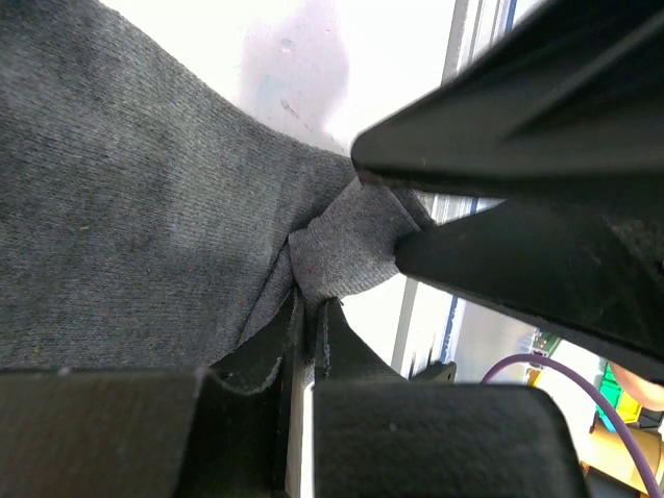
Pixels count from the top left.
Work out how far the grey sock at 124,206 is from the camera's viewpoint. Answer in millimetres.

96

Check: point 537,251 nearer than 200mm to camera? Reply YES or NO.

YES.

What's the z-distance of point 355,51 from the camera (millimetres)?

162

